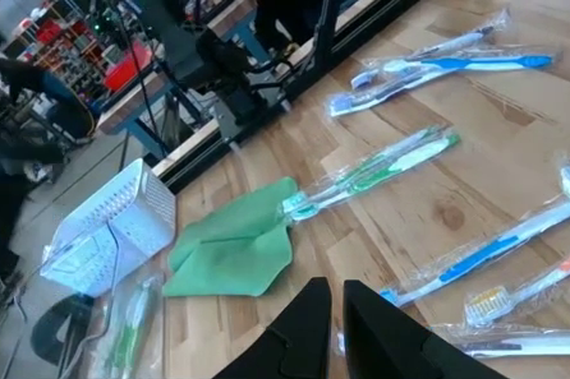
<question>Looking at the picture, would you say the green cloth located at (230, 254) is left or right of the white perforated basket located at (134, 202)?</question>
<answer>right</answer>
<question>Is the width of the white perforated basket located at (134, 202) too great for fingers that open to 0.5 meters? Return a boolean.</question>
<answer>False</answer>
